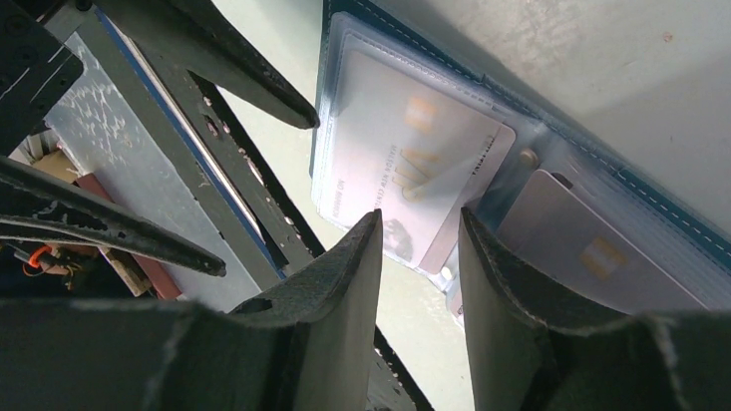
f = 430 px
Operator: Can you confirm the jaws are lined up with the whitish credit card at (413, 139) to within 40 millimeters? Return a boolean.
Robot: true
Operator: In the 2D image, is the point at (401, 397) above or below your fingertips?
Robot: below
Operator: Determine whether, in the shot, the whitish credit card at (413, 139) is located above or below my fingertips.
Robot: above
